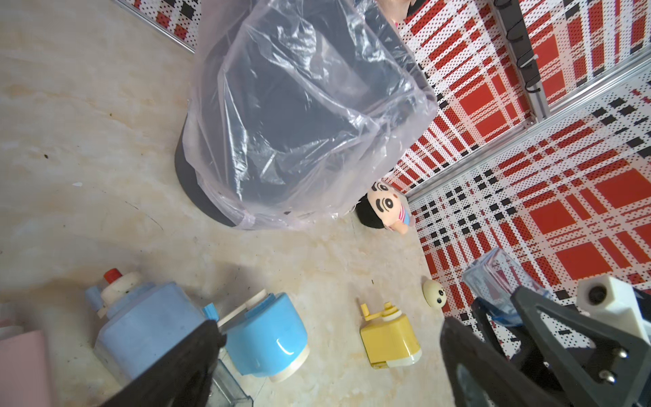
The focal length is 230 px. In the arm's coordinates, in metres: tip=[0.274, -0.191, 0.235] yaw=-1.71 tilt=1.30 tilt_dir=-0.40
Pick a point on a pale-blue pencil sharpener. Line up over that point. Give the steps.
Pale-blue pencil sharpener: pixel (147, 328)
Spot straight below the gripper: (169, 380)
Error right in the image ≈ -0.046 m
Error up in the image ≈ 0.020 m
Image right, in the arm's axes = (cos(yaw), sin(yaw)) = (cos(-1.71), sin(-1.71)) = (-0.139, -0.990)
Image up, in the arm's axes = (-sin(yaw), cos(yaw)) = (0.990, -0.139)
Move = error right × image right + error up × image up = -0.046 × (-0.139, -0.990) + 0.020 × (0.990, -0.139) = (0.026, 0.043) m
Goal = tip + move = (0.274, -0.191) + (0.026, 0.043) = (0.300, -0.148) m
Distance to move = √(0.026² + 0.043²) = 0.050 m
Lined up already (within 0.02 m)? 0.050 ≥ 0.02, so no
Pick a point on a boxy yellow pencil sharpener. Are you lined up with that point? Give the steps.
Boxy yellow pencil sharpener: pixel (389, 340)
Spot straight below the gripper: (169, 380)
Error right in the image ≈ 0.284 m
Error up in the image ≈ 0.063 m
Image right, in the arm's axes = (cos(yaw), sin(yaw)) = (cos(-1.71), sin(-1.71)) = (-0.139, -0.990)
Image up, in the arm's axes = (-sin(yaw), cos(yaw)) = (0.990, -0.139)
Move = error right × image right + error up × image up = 0.284 × (-0.139, -0.990) + 0.063 × (0.990, -0.139) = (0.023, -0.290) m
Goal = tip + move = (0.274, -0.191) + (0.023, -0.290) = (0.297, -0.481) m
Distance to move = √(0.023² + (-0.290)²) = 0.291 m
Lined up (within 0.02 m)? 0.291 ≥ 0.02, so no
